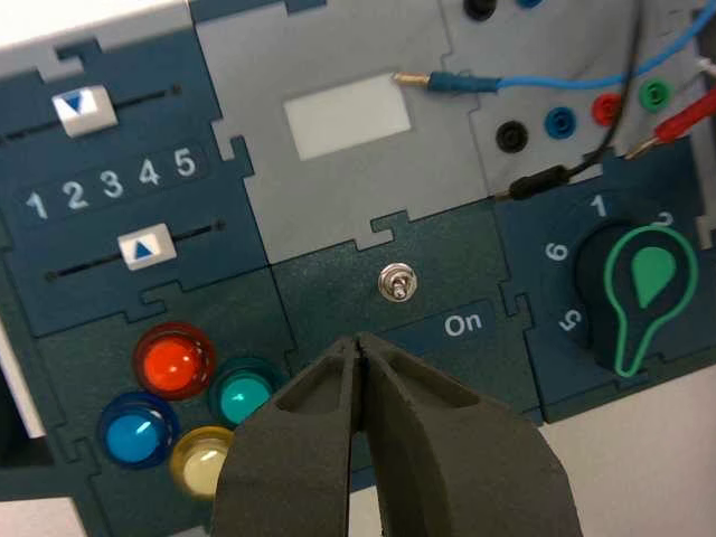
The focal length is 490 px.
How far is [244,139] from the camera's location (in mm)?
193

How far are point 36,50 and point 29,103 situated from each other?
0.020 metres

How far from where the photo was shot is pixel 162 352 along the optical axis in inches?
7.35

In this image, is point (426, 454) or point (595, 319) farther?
point (595, 319)

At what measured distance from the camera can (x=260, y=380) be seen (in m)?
0.196

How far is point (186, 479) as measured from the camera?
19.3 centimetres

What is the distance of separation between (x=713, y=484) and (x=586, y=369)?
102 millimetres

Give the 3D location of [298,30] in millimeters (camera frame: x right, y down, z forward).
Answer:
(-24, -96, 194)

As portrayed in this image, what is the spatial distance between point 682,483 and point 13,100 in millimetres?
352

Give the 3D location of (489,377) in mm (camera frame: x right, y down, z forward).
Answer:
(59, 49, 223)

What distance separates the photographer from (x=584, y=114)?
0.716 ft

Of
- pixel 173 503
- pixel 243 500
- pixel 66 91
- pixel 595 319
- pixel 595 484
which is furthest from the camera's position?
pixel 595 484

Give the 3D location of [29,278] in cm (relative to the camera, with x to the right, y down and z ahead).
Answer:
(-13.0, 0.4, 18.2)

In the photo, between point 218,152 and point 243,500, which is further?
point 218,152

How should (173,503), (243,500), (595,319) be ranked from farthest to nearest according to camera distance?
(595,319) > (173,503) > (243,500)

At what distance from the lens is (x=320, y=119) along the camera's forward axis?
19.9cm

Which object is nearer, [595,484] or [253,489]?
[253,489]

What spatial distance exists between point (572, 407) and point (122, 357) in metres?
0.201

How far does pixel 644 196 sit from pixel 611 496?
14.9cm

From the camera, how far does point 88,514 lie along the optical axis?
19.5cm

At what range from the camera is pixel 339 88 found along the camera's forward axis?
199 mm

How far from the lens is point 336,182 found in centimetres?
20.2

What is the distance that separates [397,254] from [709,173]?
151 millimetres
